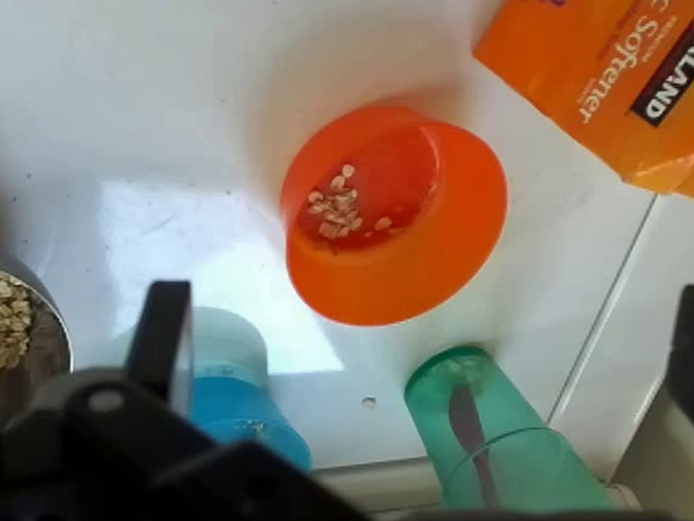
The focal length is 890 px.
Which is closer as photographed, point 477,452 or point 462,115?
point 462,115

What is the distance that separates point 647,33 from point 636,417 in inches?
15.80

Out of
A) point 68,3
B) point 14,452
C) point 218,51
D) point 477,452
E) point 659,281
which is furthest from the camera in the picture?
point 659,281

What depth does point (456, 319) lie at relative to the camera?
0.57m

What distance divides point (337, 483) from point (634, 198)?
26.8cm

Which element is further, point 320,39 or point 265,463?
point 320,39

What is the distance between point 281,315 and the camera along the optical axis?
0.52 m

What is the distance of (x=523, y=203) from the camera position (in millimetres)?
533

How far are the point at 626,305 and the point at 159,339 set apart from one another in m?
0.53

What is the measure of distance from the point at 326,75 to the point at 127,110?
99 millimetres

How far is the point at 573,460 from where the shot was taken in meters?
0.53

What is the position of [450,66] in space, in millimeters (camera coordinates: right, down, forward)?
(52, -99, 461)

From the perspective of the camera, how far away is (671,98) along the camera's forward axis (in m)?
0.36

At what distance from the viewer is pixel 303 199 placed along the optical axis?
440 mm

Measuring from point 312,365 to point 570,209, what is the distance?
0.18 metres

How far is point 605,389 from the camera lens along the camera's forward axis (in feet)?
2.19

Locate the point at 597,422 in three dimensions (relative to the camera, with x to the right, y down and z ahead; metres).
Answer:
(0.182, 0.119, 0.688)

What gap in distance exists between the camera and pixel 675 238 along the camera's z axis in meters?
0.60

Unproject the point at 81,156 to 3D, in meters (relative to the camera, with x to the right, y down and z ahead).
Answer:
(-0.128, -0.050, 0.417)

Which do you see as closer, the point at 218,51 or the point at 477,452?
the point at 218,51

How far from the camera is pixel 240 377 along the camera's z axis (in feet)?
1.74

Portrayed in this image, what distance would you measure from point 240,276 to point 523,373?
232 mm

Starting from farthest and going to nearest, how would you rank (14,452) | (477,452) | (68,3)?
(477,452) → (68,3) → (14,452)
